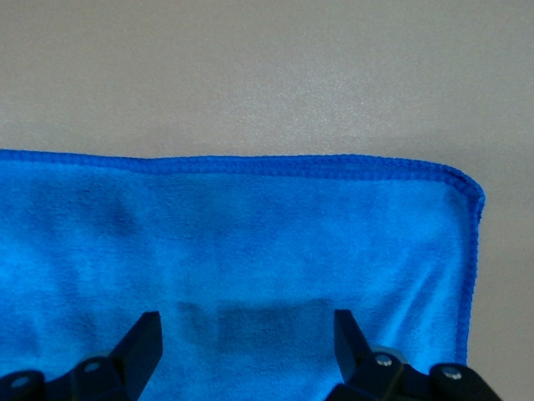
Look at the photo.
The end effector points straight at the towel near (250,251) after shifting 0.2 cm right and 3.7 cm up.
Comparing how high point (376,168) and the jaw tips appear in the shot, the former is higher.
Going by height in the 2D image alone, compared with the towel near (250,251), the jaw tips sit lower.
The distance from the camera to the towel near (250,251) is 15.6 cm.
